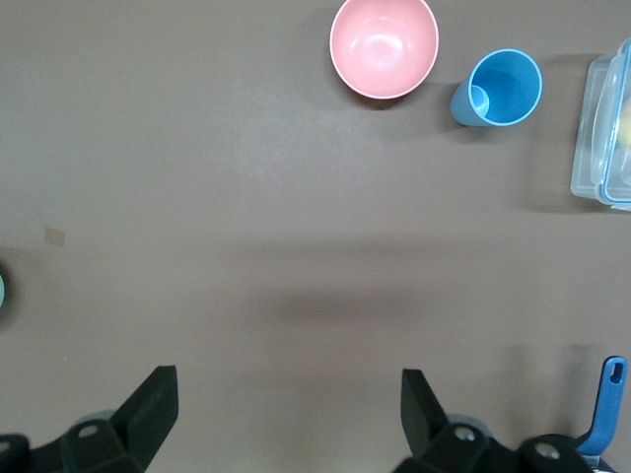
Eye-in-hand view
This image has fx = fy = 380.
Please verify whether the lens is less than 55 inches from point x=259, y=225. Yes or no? Yes.
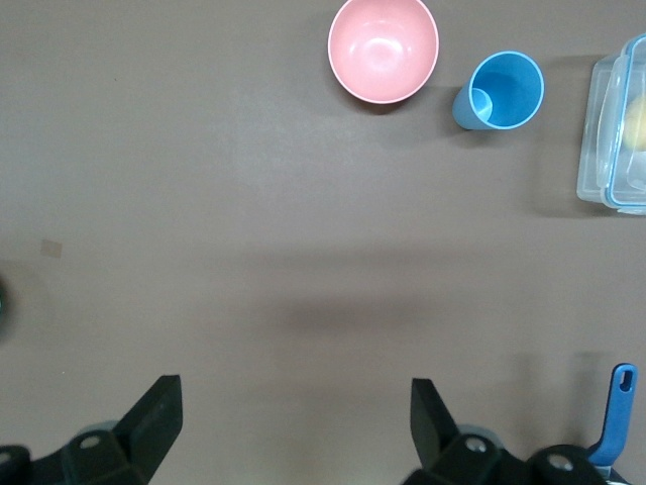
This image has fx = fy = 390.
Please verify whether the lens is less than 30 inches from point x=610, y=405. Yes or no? Yes.
